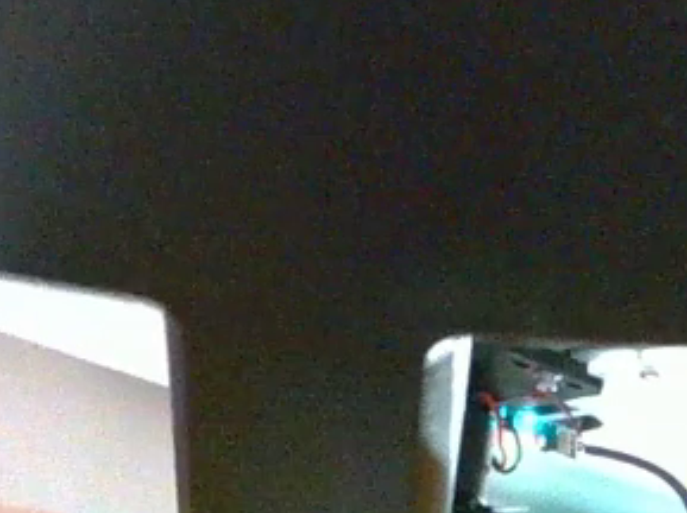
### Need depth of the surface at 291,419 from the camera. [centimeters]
5.9 centimeters

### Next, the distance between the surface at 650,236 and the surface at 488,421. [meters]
0.497 meters

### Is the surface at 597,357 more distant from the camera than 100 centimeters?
no

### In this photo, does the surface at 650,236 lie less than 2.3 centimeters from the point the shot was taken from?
no

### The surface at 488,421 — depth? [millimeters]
535 millimeters

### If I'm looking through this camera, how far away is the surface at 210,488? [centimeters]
6.1 centimeters

